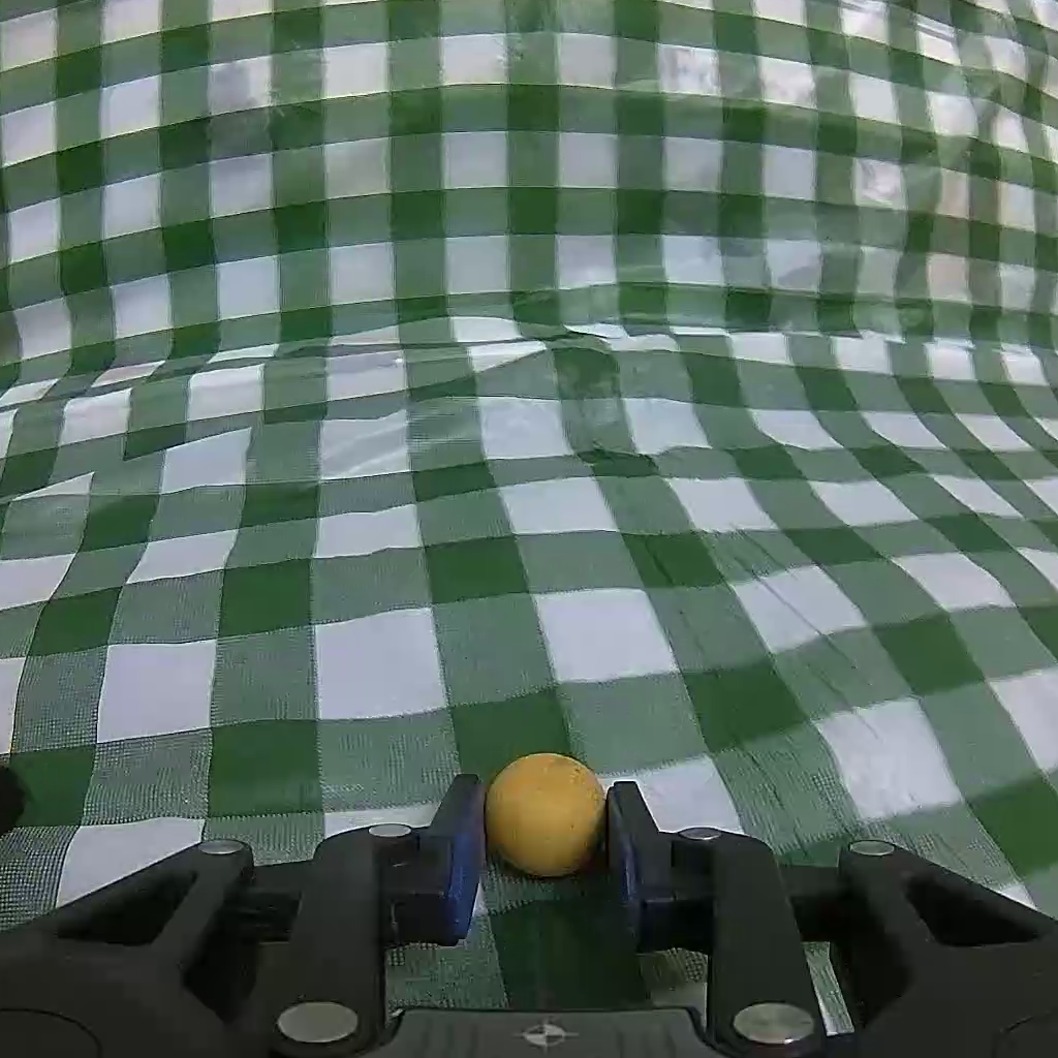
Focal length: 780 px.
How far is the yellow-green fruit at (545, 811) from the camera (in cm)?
14.0
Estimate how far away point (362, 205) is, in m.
0.344
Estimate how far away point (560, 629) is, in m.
0.203
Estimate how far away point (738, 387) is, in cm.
32.0
